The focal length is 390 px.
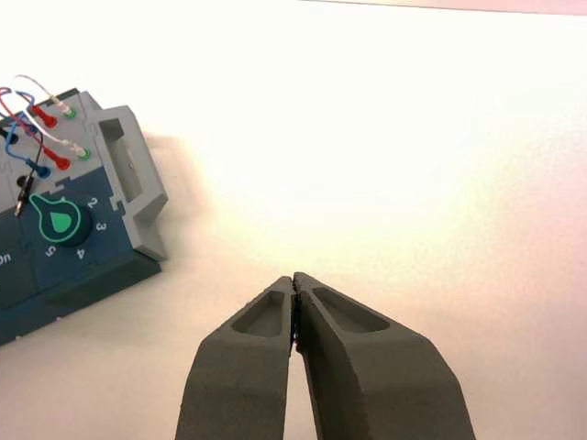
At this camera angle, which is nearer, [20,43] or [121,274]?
[121,274]

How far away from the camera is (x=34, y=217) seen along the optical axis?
1.249ft

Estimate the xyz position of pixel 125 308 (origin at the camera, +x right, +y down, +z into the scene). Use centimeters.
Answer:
(-19.5, 10.3, 44.0)

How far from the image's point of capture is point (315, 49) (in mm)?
531

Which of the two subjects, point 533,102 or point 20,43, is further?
point 20,43

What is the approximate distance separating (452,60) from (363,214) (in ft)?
0.804

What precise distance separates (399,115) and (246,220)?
0.770 ft

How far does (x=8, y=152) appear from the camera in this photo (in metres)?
0.399

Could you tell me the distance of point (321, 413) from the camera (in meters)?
0.107

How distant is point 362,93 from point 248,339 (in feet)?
1.564

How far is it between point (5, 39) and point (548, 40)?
0.766 m

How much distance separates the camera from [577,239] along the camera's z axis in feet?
1.477

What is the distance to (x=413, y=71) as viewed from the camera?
1.697 ft

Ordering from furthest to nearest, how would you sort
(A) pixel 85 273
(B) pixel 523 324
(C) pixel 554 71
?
(C) pixel 554 71, (B) pixel 523 324, (A) pixel 85 273

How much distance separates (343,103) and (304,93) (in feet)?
0.174

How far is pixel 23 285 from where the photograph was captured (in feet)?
1.185

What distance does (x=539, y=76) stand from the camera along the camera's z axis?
0.509 m

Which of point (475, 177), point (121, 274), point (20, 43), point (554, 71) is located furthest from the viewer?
point (20, 43)

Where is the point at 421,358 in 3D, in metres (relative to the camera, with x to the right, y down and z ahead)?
(0.024, 0.027, 0.077)

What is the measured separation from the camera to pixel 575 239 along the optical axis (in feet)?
1.477

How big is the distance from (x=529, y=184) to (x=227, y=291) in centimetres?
37.3

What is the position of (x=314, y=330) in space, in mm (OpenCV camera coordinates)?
(5, 30, 106)
